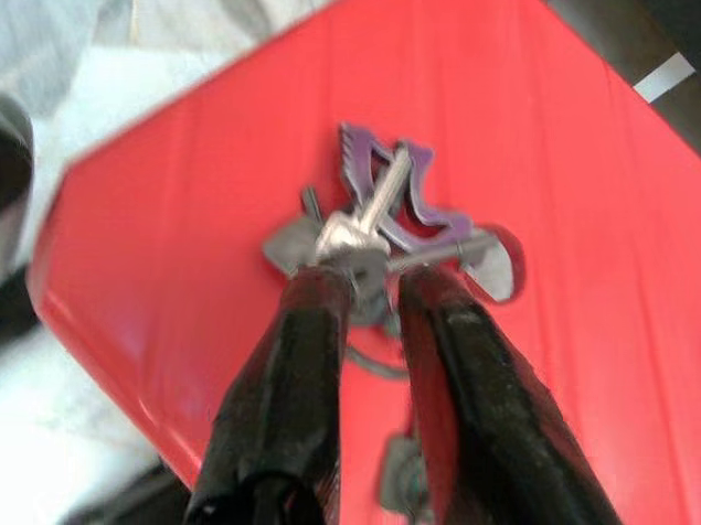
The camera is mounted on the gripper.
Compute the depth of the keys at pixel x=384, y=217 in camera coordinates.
The camera is 6.1 inches from the keys at pixel x=384, y=217.
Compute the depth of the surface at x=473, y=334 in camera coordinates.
The camera is 2.6 inches from the surface at x=473, y=334.
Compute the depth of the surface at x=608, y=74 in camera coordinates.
The camera is 8.7 inches from the surface at x=608, y=74.
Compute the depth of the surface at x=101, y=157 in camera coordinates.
The camera is 6.1 inches from the surface at x=101, y=157.
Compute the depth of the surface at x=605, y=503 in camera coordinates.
The camera is 2.1 inches from the surface at x=605, y=503.
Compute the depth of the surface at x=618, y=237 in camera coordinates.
The camera is 7.7 inches from the surface at x=618, y=237.
